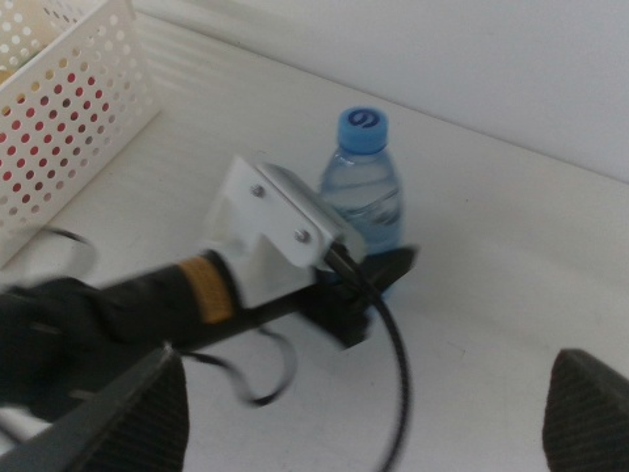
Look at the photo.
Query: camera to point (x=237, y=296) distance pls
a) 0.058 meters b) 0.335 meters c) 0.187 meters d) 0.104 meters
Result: b
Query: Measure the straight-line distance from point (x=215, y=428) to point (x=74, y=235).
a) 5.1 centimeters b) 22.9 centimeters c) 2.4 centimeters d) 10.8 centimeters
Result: b
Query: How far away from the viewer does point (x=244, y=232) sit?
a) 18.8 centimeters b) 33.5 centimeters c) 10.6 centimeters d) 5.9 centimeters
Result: b
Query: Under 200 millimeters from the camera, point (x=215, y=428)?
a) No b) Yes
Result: a
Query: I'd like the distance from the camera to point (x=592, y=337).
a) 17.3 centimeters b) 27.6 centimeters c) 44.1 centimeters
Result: c
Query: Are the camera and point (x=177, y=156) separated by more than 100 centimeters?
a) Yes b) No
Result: b
